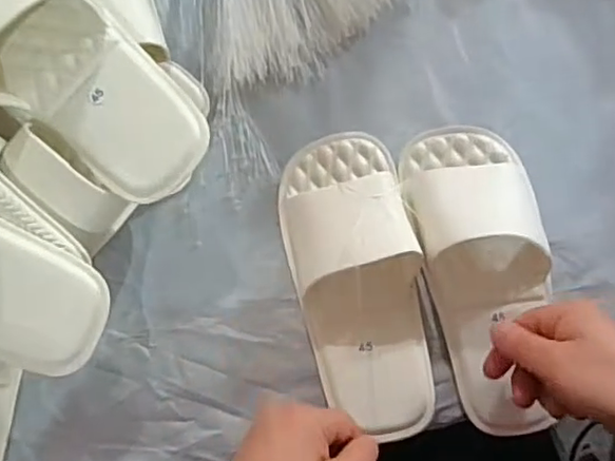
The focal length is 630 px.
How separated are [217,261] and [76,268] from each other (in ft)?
0.373

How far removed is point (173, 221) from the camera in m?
0.517

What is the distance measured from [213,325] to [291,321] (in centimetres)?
6.1

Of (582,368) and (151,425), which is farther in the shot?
(151,425)

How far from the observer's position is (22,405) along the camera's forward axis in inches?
18.95

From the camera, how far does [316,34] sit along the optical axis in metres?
0.550

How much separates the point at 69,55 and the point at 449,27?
322mm

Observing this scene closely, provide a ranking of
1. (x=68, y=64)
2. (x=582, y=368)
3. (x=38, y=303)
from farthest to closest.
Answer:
(x=68, y=64), (x=38, y=303), (x=582, y=368)

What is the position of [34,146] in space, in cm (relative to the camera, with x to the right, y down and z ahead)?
(-19.7, -6.1, 45.1)

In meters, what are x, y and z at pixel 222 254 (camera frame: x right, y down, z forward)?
(-0.069, 0.020, 0.509)

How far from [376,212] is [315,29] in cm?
18.4

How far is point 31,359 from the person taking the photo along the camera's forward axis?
0.429 metres

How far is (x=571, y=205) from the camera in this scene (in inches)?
20.29

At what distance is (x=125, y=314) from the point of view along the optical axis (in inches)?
19.57

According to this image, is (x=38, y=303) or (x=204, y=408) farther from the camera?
(x=204, y=408)

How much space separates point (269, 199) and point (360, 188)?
0.080 meters

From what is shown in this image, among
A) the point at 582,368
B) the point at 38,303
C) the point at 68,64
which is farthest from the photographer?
the point at 68,64

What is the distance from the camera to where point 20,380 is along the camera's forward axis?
1.586 feet

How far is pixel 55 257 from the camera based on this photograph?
43.5 cm

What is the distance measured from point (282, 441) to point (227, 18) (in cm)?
35.9

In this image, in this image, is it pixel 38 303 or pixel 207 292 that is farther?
pixel 207 292

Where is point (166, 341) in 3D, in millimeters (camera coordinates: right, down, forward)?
(-110, 86, 490)

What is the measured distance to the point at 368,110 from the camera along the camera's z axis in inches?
21.44
